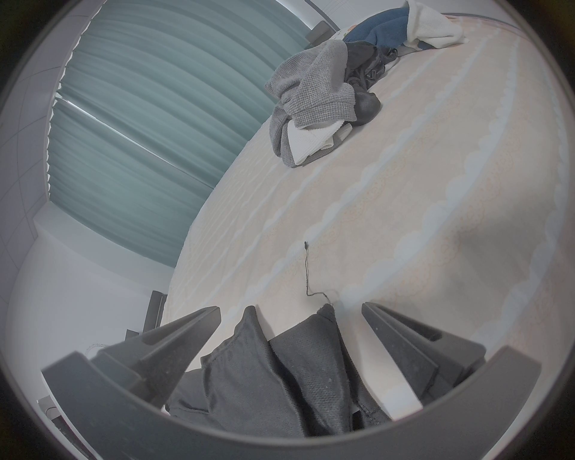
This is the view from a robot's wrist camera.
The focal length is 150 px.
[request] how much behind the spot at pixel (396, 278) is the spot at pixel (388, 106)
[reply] 6.4 centimeters
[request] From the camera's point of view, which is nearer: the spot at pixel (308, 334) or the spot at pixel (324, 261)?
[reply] the spot at pixel (308, 334)
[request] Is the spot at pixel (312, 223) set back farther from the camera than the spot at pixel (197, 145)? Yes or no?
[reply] no
